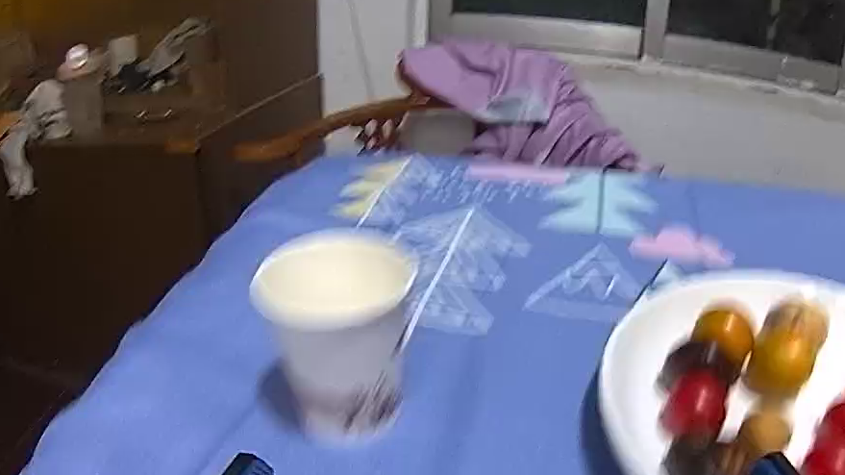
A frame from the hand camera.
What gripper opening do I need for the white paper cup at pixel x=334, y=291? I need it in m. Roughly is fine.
0.06 m

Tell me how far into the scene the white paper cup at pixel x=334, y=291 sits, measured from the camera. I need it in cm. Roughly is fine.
28 cm

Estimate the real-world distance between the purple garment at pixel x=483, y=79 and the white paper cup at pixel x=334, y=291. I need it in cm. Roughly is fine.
89 cm

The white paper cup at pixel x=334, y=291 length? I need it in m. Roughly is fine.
0.10 m

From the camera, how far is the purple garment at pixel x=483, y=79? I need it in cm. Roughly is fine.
107 cm

